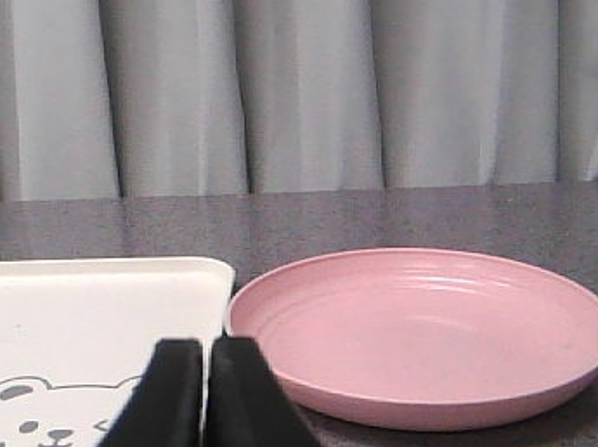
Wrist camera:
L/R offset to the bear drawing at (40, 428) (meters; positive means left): 0.077
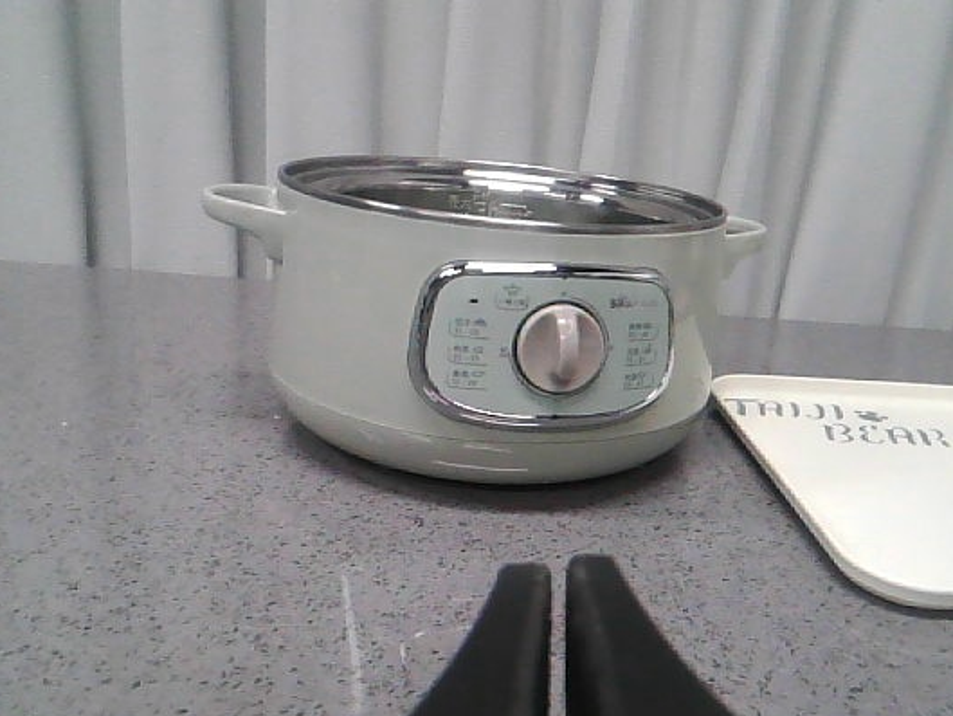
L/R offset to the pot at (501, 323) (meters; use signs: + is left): 0.016
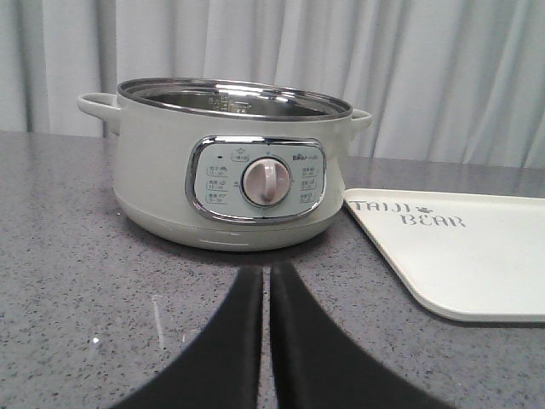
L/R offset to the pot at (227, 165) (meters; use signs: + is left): 0.024
